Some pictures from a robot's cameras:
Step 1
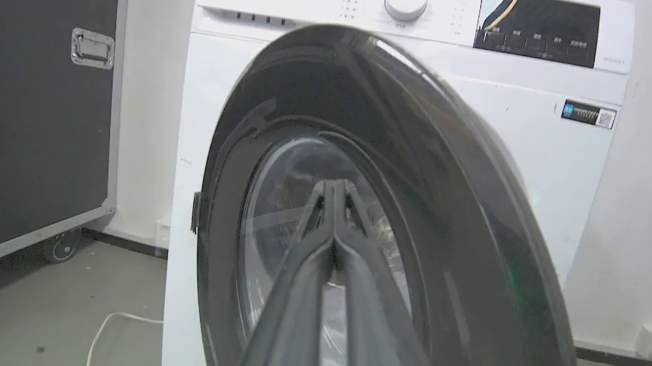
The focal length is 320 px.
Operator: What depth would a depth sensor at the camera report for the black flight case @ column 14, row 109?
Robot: 819 mm
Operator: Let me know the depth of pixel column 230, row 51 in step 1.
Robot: 462 mm
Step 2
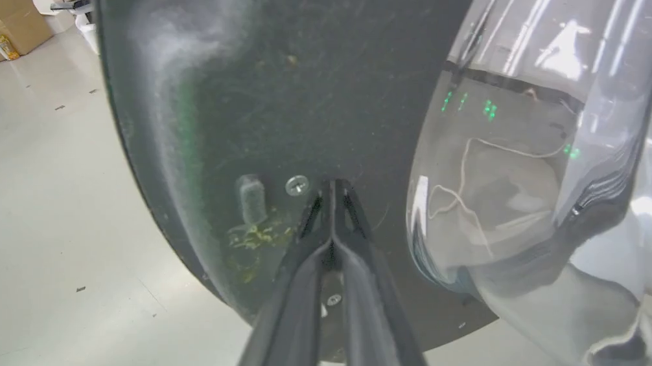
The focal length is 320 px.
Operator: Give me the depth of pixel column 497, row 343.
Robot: 525 mm
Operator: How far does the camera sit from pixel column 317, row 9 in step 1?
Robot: 432 mm
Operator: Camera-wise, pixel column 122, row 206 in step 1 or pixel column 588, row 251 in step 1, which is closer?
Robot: pixel column 588, row 251 in step 1
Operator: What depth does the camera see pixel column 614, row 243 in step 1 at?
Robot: 896 mm
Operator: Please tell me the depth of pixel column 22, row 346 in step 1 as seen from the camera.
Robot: 757 mm
